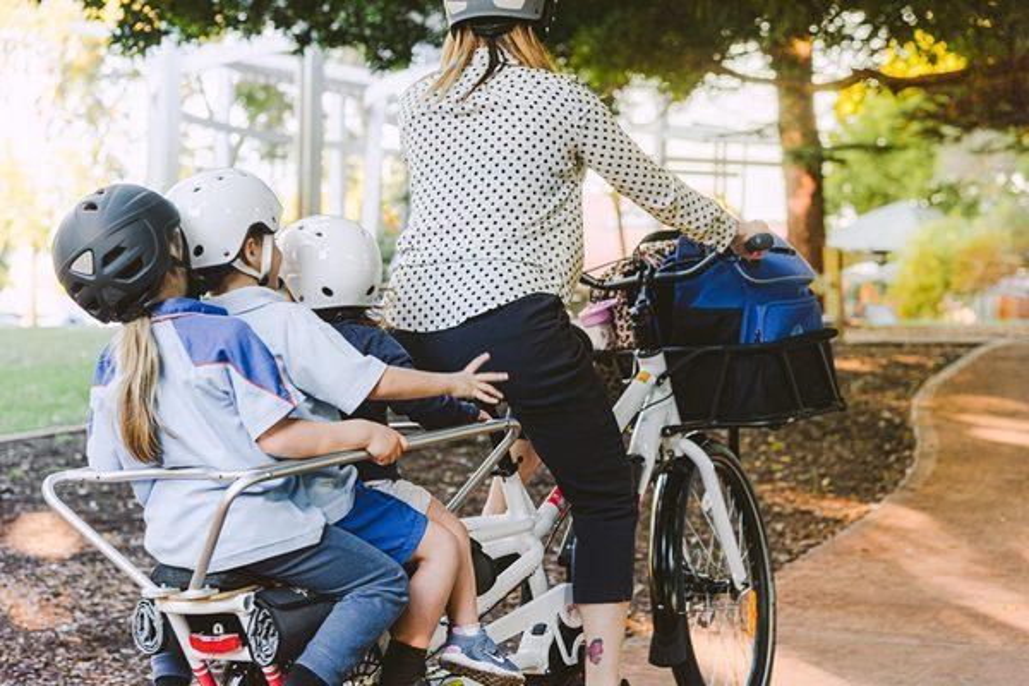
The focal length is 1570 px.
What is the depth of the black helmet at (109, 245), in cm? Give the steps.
Edges: (117, 183), (117, 323)
Physical span ≈ 24.8 cm
Apparent span = 323 - 183 = 140 px
Depth = focal length * physical span / apparent span = 1570 * 24.8 / 140 = 278.1 cm
